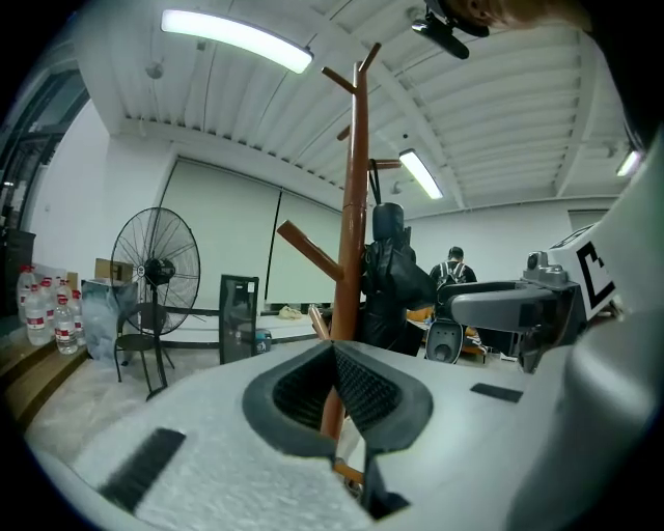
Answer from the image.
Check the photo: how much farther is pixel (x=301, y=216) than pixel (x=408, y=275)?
2.67 metres
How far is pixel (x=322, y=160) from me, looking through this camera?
2.21 metres
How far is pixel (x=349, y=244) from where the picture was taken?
0.18 metres
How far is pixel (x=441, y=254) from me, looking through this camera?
2.93 metres
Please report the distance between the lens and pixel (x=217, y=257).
1.97 metres
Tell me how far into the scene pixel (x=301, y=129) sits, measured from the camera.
1.61 metres
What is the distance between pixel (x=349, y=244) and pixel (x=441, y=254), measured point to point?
3.58 metres
